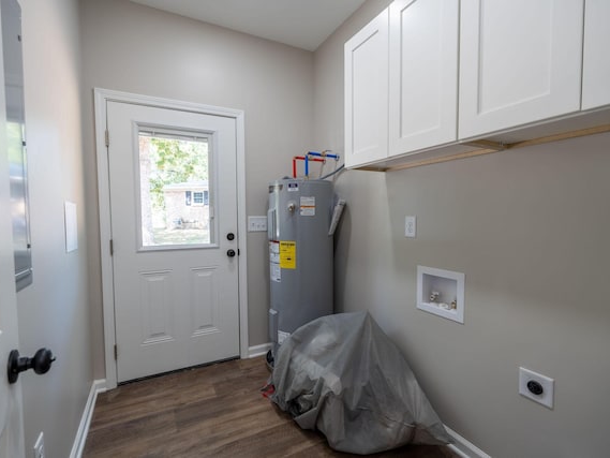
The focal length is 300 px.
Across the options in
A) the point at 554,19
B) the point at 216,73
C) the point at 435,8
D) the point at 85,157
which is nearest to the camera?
the point at 554,19

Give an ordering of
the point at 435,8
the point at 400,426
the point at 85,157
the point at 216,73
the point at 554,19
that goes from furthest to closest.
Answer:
the point at 216,73 → the point at 85,157 → the point at 400,426 → the point at 435,8 → the point at 554,19

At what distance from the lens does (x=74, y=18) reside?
5.91ft

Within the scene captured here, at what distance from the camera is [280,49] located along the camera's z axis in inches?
102

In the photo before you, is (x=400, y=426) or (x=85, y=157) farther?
(x=85, y=157)

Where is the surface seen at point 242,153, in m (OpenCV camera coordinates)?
(-0.51, -0.62, 2.46)

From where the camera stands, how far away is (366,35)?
157 centimetres

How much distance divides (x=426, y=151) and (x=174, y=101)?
72.4 inches

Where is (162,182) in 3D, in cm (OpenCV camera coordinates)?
(-107, -35, 224)

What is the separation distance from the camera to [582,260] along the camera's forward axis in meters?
1.12

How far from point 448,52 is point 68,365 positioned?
2159 mm

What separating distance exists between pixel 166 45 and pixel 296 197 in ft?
4.81

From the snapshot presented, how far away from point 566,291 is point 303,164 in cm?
203

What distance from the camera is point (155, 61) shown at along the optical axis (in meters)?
2.17

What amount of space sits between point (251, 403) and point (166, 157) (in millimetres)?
1837

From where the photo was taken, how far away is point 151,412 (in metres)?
1.86

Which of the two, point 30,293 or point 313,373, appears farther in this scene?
point 313,373

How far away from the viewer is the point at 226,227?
96.3 inches

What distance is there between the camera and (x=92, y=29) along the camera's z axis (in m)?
1.98

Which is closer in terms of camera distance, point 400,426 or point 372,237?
point 400,426

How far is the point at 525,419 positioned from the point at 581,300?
0.57 meters

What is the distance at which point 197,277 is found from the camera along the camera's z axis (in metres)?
2.37

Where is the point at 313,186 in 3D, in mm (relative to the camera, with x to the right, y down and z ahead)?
(62, -317, 2222)
